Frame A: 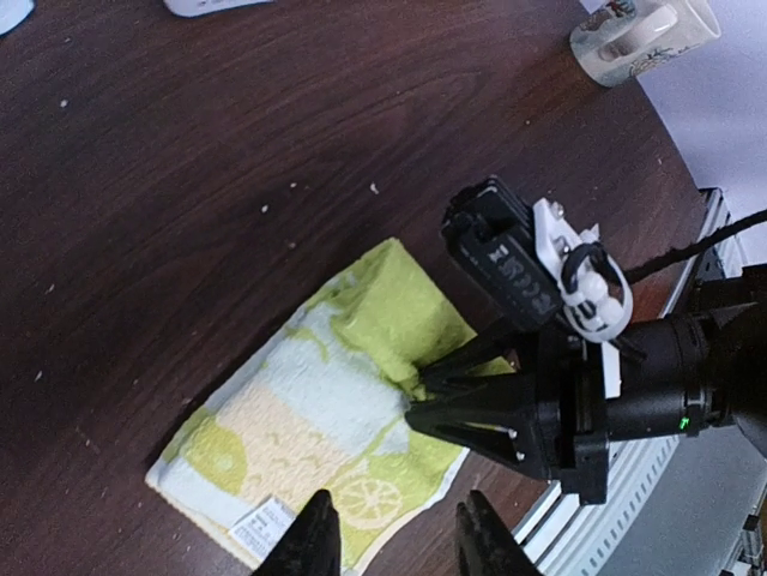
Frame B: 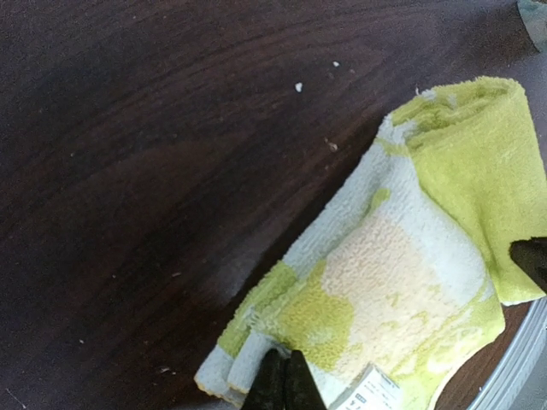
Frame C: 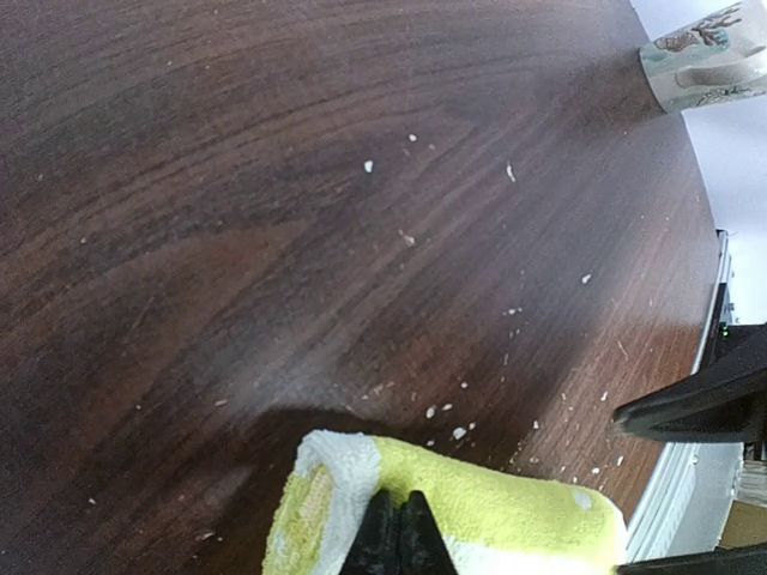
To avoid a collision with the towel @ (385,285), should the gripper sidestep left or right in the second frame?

Left.

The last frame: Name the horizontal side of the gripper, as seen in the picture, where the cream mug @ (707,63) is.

Right.

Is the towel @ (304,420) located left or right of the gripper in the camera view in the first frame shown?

Left.

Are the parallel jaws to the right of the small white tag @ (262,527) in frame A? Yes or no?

Yes.

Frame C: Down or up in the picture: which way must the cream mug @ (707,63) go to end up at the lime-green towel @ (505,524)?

Down.

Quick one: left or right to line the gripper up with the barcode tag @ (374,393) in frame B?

Right.

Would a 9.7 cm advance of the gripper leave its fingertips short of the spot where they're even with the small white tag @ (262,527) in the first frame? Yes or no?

No.

